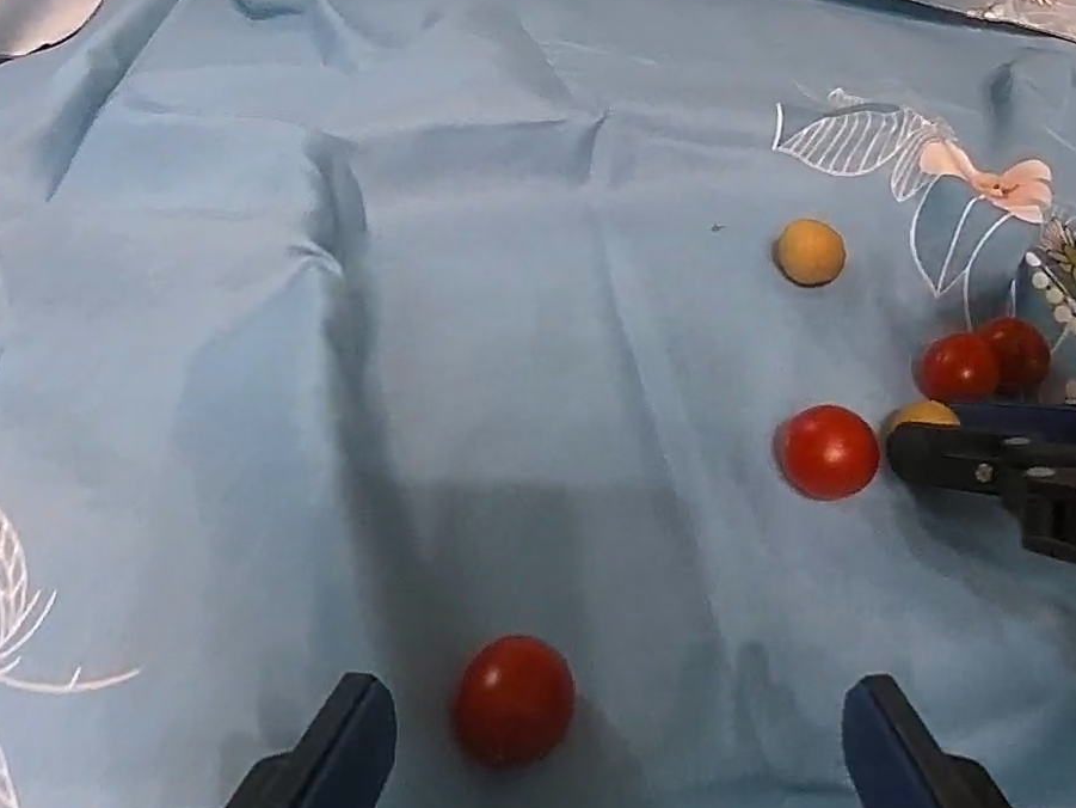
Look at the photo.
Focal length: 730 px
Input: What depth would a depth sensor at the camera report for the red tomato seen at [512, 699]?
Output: From where the picture was taken, the red tomato seen at [512, 699] is about 14.8cm away.
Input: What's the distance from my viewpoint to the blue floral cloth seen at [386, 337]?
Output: The depth of the blue floral cloth seen at [386, 337] is 21.7cm.
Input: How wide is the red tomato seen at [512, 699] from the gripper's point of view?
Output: To grasp the red tomato seen at [512, 699], the gripper must open about 2.5cm.
